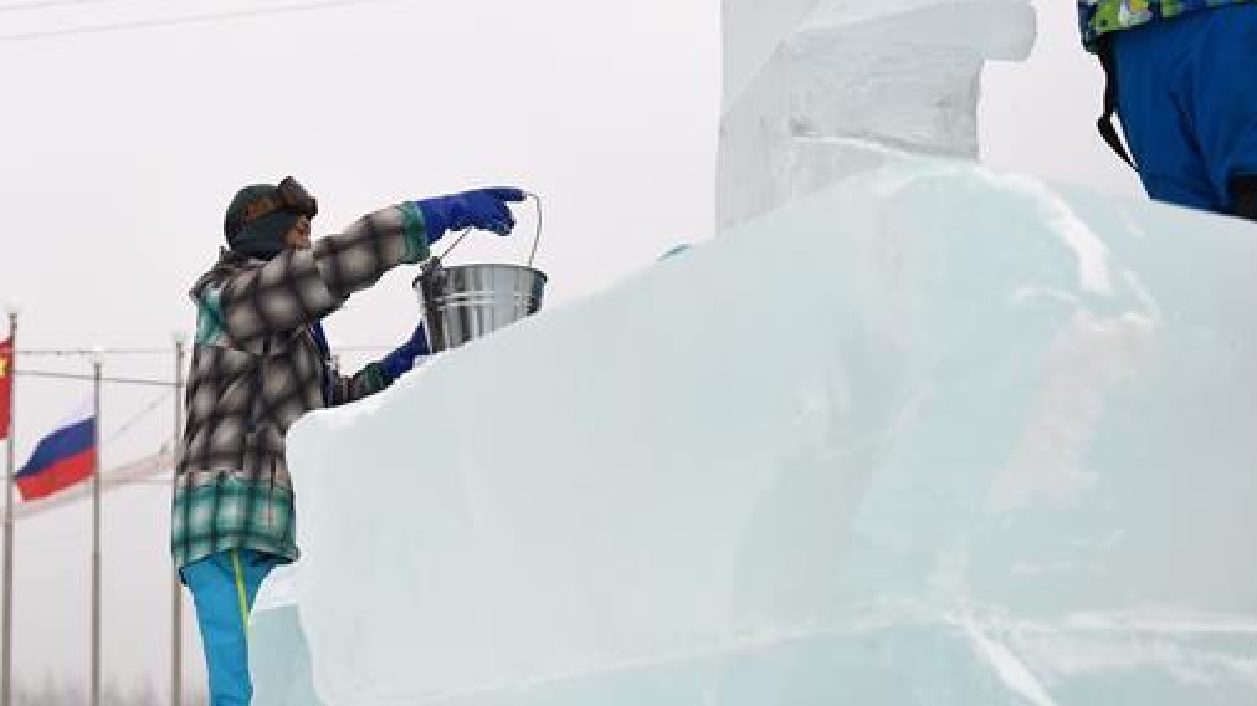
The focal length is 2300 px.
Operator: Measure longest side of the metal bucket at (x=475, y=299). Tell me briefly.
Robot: About 0.26 m, I think.
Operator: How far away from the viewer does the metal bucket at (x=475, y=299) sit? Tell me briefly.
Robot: Roughly 4.73 m.
